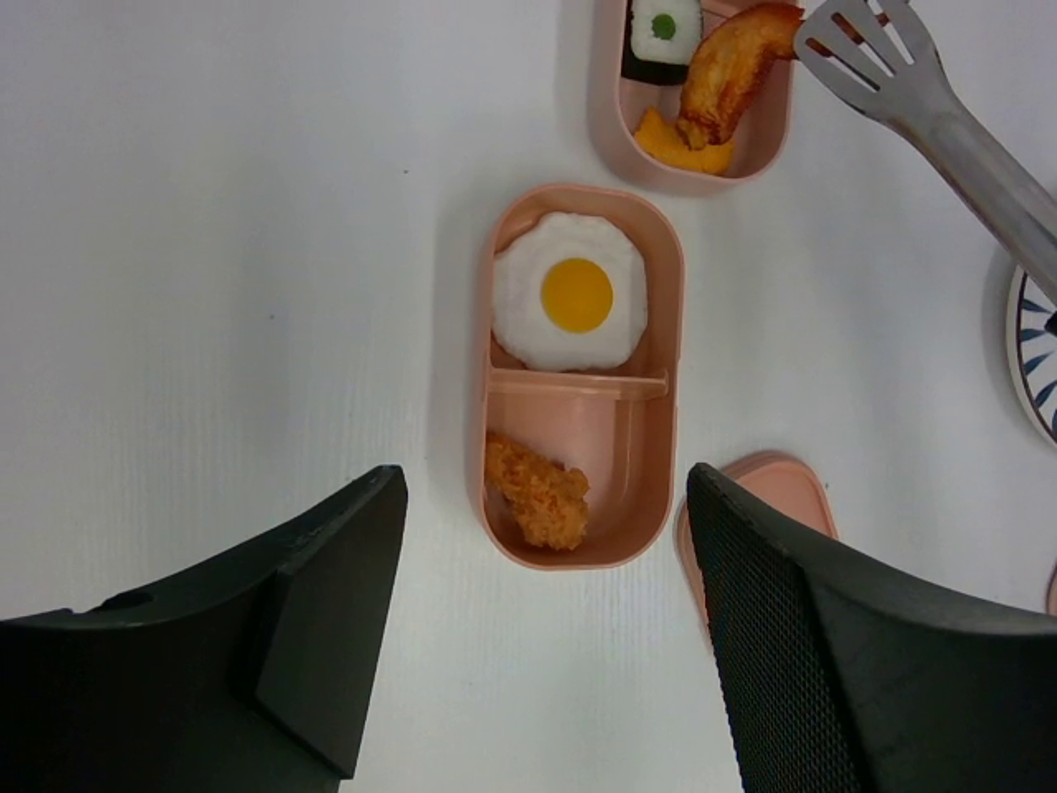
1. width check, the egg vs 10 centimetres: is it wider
No.
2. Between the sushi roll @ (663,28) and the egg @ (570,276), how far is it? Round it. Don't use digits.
Fourteen centimetres.
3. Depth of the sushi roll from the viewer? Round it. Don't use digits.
Thirty-four centimetres.
